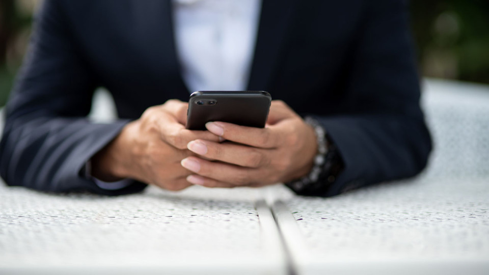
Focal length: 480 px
Which of these is closer to the viewer: the black smartphone or the beaded bracelet? Answer in a sentence.
Depth-wise, of the black smartphone and the beaded bracelet, the nearer is the black smartphone.

Please report the distance between the lens and the spot at (58, 99). Answer in a sentence.
The photo places the spot at (58, 99) at a depth of 622mm.

If you stretched a string from the black smartphone at (228, 108) straight to the spot at (126, 80), how long would it be? Answer in a sentence.
The black smartphone at (228, 108) and the spot at (126, 80) sit about 270mm from each other.

Can you estimate how far the spot at (141, 22) is from the beaded bracelet at (320, 164)? Answer in a sentence.
The segment joining the beaded bracelet at (320, 164) and the spot at (141, 22) has a length of 284mm.

Please tell me the depth of the spot at (141, 22) as seen from the camera. Answer in a sentence.
The z-distance from the camera to the spot at (141, 22) is 590mm.

Work out how far the spot at (126, 80) is from the camera's viewpoint. Answer in a sentence.
From the look of it, the spot at (126, 80) is 634mm from the camera.

What depth would a depth sensor at the camera report for the spot at (59, 142)? Answer in a sentence.
The distance from the camera to the spot at (59, 142) is 512mm.

